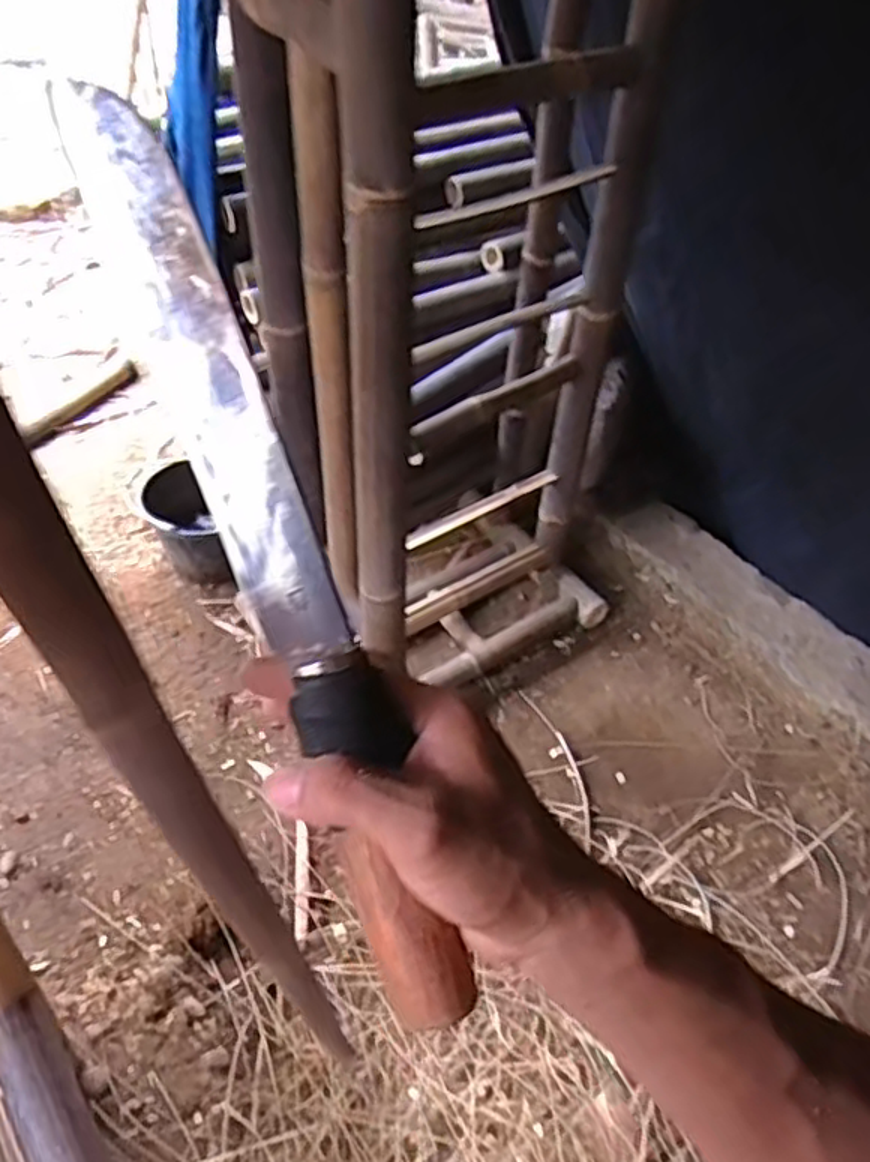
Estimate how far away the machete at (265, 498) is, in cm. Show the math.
Edge pixels: (103, 89), (463, 1020)
Real size ≈ 34.7 cm
Size in pixels = √((463 − 103)² + (1020 − 89)²) = 998 px
Focal length ≈ 840 px
Depth = focal length × real size ÷ size in pixels = 840 × 34.7 ÷ 998 = 29.2 cm
